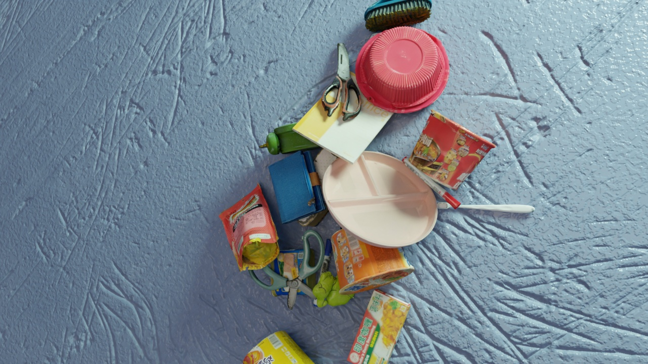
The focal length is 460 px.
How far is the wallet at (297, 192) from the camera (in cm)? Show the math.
Opposite edges: (289, 155), (304, 217)
Actual size across the line of sight ~ 13.4 cm
Apparent size = sqrt((304 - 289)**2 + (217 - 155)**2) = 64 px
Depth = focal length * actual size / apparent size = 460 * 13.4 / 64 = 96.3 cm
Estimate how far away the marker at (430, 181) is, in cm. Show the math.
Opposite edges: (403, 158), (458, 207)
Actual size across the line of sight ~ 14.7 cm
Apparent size = sqrt((458 - 403)**2 + (207 - 158)**2) = 74 px
Depth = focal length * actual size / apparent size = 460 * 14.7 / 74 = 91.4 cm
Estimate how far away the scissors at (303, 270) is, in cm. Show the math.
Opposite edges: (254, 281), (320, 236)
Actual size across the line of sight ~ 16.8 cm
Apparent size = sqrt((320 - 254)**2 + (281 - 236)**2) = 80 px
Depth = focal length * actual size / apparent size = 460 * 16.8 / 80 = 96.6 cm
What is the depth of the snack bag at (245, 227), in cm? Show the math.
Opposite edges: (239, 200), (264, 267)
Actual size across the line of sight ~ 15.5 cm
Apparent size = sqrt((264 - 239)**2 + (267 - 200)**2) = 72 px
Depth = focal length * actual size / apparent size = 460 * 15.5 / 72 = 99.0 cm
